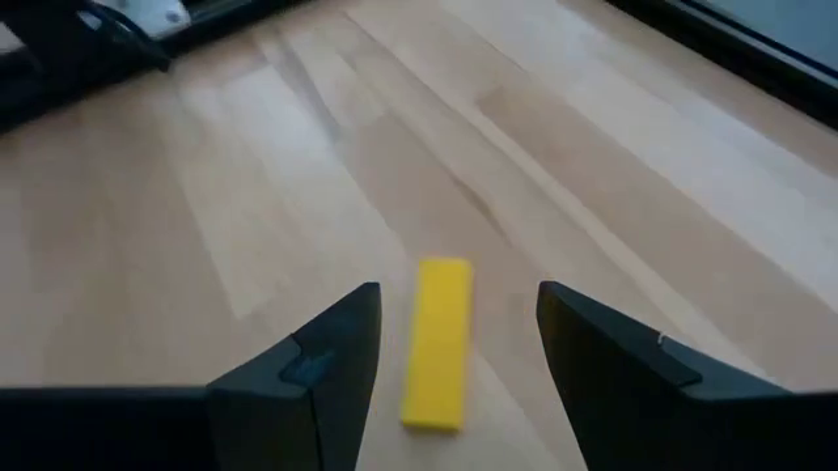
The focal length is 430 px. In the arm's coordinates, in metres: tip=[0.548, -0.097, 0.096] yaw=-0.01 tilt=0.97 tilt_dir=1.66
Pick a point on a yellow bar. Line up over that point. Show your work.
Yellow bar: pixel (432, 406)
Going straight down, the gripper lands at: (472, 399)
Gap right in the picture ≈ -0.015 m
Gap up in the picture ≈ -0.006 m
Picture right, in the arm's axes = (cos(yaw), sin(yaw)) = (cos(-0.01), sin(-0.01)) = (1.000, -0.010)
Picture up, in the arm's axes = (-sin(yaw), cos(yaw)) = (0.010, 1.000)
Move = gap right × picture right + gap up × picture up = -0.015 × (1.000, -0.010) + (-0.006) × (0.010, 1.000) = (-0.015, -0.006) m
Target = tip + move = (0.548, -0.097) + (-0.015, -0.006) = (0.533, -0.103) m
Distance to move = √((-0.015)² + (-0.006)²) = 0.016 m
Lined up before moving (within 0.02 m)? 0.016 < 0.02, so yes
